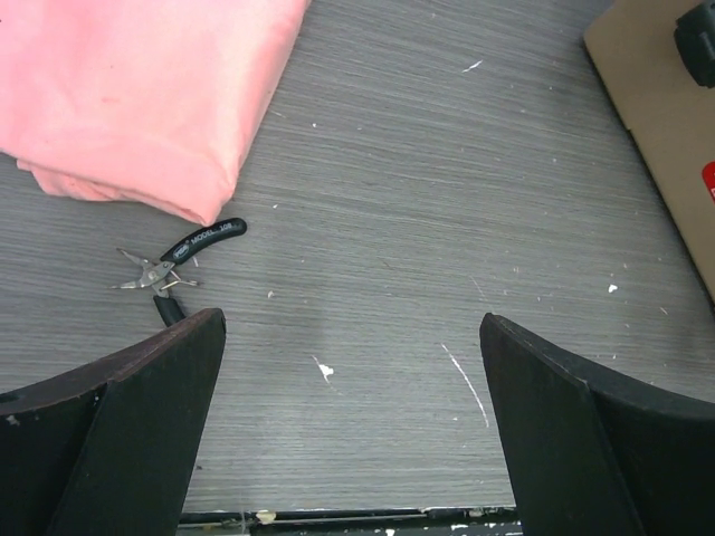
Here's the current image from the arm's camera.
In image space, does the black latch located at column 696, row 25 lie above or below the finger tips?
above
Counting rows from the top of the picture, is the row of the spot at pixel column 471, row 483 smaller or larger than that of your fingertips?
larger
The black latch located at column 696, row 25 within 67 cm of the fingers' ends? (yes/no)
yes
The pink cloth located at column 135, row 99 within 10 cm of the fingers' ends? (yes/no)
no
